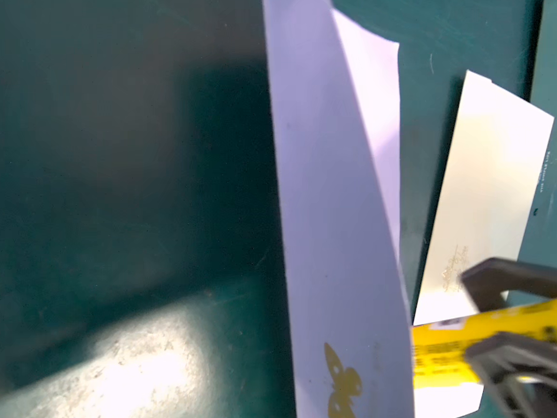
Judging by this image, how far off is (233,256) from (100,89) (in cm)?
7.5

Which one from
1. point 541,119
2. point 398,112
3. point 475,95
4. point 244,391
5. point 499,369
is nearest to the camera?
point 499,369

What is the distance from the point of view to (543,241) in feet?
0.966

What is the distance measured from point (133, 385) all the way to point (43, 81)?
0.343 feet

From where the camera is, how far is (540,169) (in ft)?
0.894

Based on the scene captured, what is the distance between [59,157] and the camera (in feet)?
0.326

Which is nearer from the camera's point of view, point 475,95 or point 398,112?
point 398,112

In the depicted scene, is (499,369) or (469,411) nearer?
(499,369)

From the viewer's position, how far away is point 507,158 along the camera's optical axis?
9.65 inches

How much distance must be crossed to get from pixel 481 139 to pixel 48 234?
0.800 ft

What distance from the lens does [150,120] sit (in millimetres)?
114

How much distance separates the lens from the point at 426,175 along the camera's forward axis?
20.1 centimetres

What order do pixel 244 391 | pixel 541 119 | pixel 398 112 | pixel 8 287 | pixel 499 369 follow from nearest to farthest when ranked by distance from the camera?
pixel 8 287 → pixel 499 369 → pixel 244 391 → pixel 398 112 → pixel 541 119

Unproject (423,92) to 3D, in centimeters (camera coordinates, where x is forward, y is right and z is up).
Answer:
(19.2, 7.6, 5.6)

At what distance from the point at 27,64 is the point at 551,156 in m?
0.338

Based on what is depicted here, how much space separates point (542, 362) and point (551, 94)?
8.92 inches

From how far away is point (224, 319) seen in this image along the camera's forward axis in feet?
0.445

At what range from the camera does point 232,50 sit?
0.424 ft

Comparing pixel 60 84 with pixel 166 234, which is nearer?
pixel 60 84

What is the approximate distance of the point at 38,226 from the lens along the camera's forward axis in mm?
96

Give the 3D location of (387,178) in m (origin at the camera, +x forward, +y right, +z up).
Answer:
(0.183, 0.057, 0.013)

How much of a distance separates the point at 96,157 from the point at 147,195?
0.020 m

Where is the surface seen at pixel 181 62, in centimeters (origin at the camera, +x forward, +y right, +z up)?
(11.9, -3.5, 4.8)
